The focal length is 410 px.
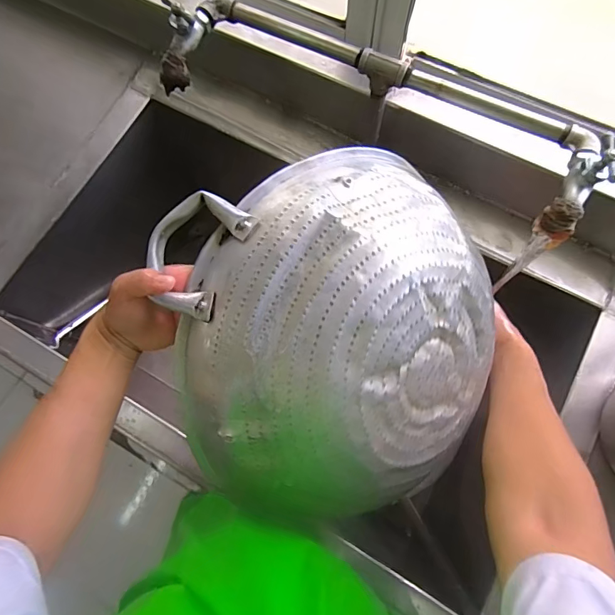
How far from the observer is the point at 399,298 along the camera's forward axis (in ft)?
1.236

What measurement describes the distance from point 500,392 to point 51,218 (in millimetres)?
742

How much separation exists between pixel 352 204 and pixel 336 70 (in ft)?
1.120

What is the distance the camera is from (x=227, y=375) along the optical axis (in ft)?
1.236

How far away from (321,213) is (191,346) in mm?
181

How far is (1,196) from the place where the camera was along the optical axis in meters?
0.670

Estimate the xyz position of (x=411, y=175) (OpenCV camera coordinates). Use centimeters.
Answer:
(11.7, -14.9, 46.6)

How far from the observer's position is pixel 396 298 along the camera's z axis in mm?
374

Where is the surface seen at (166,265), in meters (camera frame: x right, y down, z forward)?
(-0.141, -0.042, 0.413)

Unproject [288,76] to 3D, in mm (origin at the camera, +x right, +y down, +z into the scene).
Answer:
(-33, -398, 711)

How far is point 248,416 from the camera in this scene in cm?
38.1

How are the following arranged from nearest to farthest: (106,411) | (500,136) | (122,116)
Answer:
(106,411) → (500,136) → (122,116)

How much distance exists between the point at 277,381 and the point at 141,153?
608mm

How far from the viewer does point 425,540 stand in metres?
0.683

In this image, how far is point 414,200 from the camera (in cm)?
41.8

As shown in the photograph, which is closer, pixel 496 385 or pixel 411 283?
pixel 411 283

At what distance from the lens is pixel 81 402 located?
409mm

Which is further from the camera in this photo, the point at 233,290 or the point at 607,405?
the point at 607,405

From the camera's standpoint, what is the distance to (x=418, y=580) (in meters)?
0.661

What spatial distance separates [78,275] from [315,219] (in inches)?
23.65

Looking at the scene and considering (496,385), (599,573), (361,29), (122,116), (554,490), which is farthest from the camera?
(122,116)

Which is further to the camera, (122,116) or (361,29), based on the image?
(122,116)

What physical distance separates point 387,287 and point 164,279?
0.656 feet
